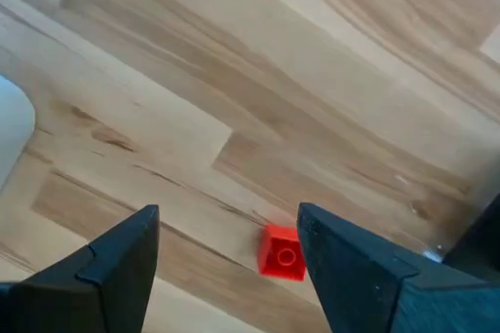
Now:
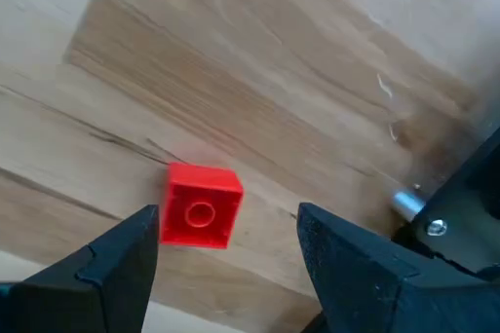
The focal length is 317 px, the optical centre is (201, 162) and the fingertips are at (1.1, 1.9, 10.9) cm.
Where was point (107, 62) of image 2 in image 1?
[235, 168]
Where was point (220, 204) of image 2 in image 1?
[298, 251]
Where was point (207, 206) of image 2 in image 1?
[290, 252]
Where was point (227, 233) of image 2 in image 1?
[303, 270]
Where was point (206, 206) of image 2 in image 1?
[290, 251]
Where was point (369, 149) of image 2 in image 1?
[398, 218]
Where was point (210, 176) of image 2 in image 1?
[291, 233]
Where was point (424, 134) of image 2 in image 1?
[437, 210]
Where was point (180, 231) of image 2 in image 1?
[274, 267]
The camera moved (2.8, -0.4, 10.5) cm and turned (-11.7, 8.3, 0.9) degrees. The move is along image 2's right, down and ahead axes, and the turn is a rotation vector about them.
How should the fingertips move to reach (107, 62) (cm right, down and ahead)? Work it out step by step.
Match in image 1: (235, 168)
Lens distortion: small
Corrected for the turn = (235, 168) rotated by (11.7, -8.3, -0.9) degrees = (189, 102)
Disparity in x = 189 - 107 = 82 px
Pixels from centre = 189 - 201 = -12 px
Depth = (focal length * move right - pixels from centre * move ahead) / disparity = (317 * 2.8 - (-12) * 10.5) / 82 = (887.6 - (-126)) / 82 = 1013.6 / 82 = 12.4 cm
Right of the camera = (x - centre x) * depth / focal length = (107 - 201) * 12.4 / 317 = -3.7 cm
Down from the camera = (y - centre y) * depth / focal length = (62 - 162) * 12.4 / 317 = -3.9 cm
From the fingertips = (right, down, depth) - fingertips = (-3.7, -3.9, 12.4) - (1.1, 1.9, 10.9) = (-4.8, -5.8, 1.5) cm
If I closed now, would that point be between the fingertips? no
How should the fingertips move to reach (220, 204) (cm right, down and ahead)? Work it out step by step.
Match in image 1: (298, 251)
Lens distortion: small
Corrected for the turn = (298, 251) rotated by (11.7, -8.3, -0.9) degrees = (248, 181)
Disparity in x = 248 - 220 = 28 px
Pixels from centre = 248 - 201 = 47 px
Depth = (focal length * move right - pixels from centre * move ahead) / disparity = (317 * 2.8 - 47 * 10.5) / 28 = (887.6 - 493.5) / 28 = 394.1 / 28 = 14.1 cm
Right of the camera = (x - centre x) * depth / focal length = (220 - 201) * 14.1 / 317 = 0.8 cm
Down from the camera = (y - centre y) * depth / focal length = (204 - 162) * 14.1 / 317 = 1.9 cm
From the fingertips = (right, down, depth) - fingertips = (0.8, 1.9, 14.1) - (1.1, 1.9, 10.9) = (-0.3, 0.0, 3.2) cm
If I closed now, would that point be between the fingertips? no
